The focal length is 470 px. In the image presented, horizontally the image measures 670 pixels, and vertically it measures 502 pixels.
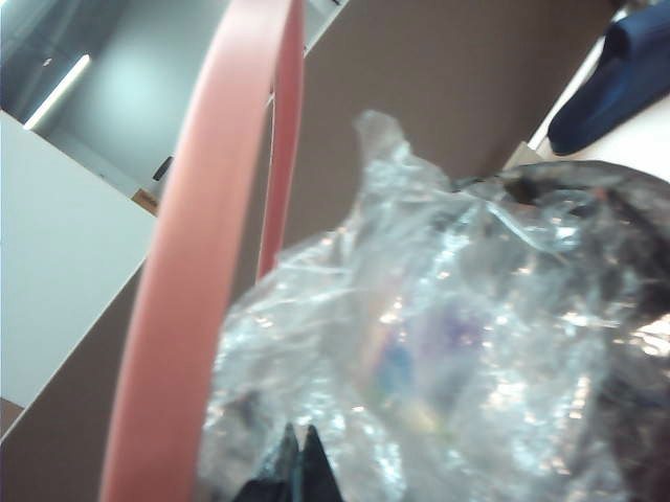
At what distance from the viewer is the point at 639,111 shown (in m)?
0.598

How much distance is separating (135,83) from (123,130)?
1.435 ft

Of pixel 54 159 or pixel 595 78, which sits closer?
pixel 595 78

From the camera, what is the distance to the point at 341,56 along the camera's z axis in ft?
1.888

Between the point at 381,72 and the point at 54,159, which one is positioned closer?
the point at 381,72

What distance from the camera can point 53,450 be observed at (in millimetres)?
524

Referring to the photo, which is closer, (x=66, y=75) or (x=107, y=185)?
(x=107, y=185)

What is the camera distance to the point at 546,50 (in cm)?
68.2

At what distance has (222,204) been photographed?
0.062m

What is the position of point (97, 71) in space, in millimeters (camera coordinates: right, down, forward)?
(-2169, -1597, 4211)

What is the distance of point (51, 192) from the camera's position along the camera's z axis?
6.398 feet

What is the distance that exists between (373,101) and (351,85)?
35 mm

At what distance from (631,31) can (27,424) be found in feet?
2.630

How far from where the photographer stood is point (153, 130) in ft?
14.099

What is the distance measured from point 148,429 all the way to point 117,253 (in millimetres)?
2153

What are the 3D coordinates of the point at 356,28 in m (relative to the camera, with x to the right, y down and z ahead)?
(0.015, -0.271, 0.577)

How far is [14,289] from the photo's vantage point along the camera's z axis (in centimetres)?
170.7

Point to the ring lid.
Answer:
(198, 261)
